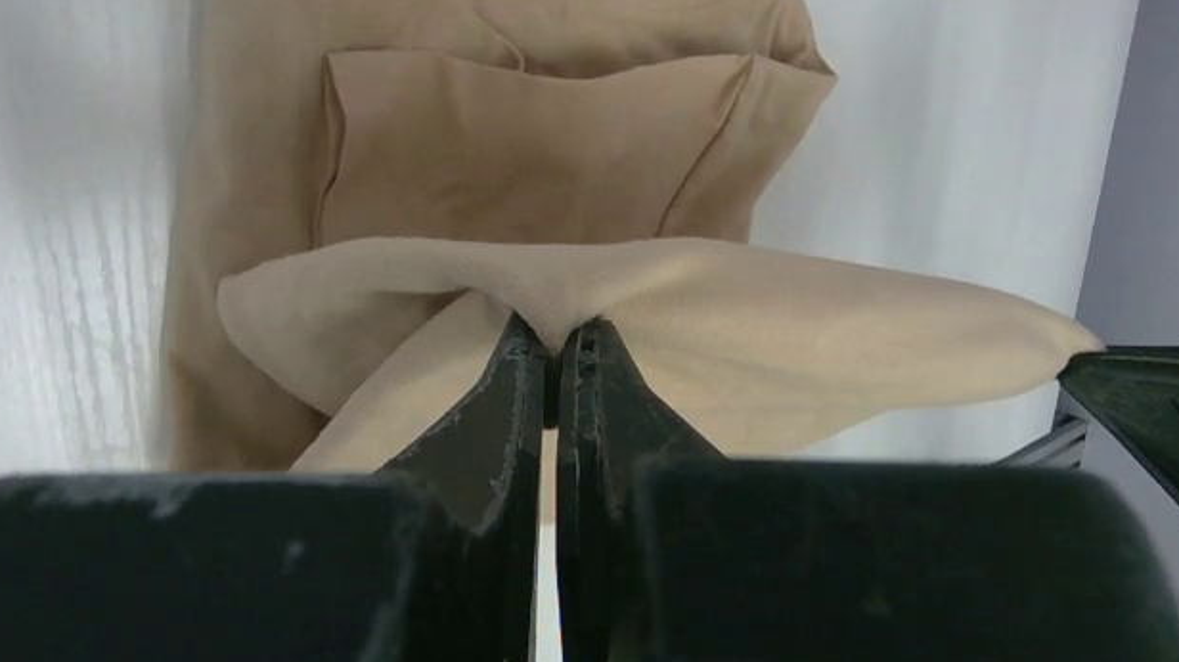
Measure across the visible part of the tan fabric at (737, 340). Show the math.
Actual size ~ 28.0 cm
Edges: (249, 359), (1079, 328)
Size in pixels = sqrt((1079 - 249)**2 + (359 - 328)**2) = 831 px
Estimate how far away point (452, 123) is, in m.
0.295
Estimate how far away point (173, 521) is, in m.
0.032
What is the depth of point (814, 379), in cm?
20.7
